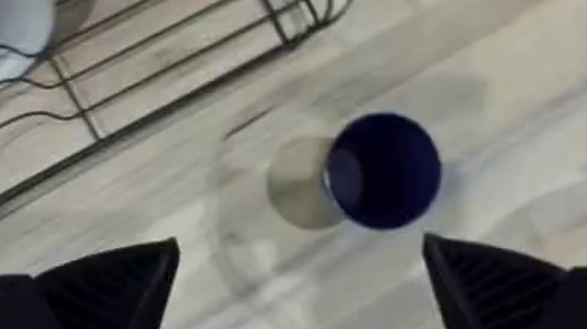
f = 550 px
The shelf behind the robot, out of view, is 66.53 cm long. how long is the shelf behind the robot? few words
66.53 cm

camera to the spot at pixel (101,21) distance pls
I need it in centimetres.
43.8

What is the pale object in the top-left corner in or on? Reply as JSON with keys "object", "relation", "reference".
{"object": "pale object", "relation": "in", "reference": "dark wire rack"}

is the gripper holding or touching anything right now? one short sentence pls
No, the jaws are open and not holding anything.

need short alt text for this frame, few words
Open gripper above a navy cup near a wire rack

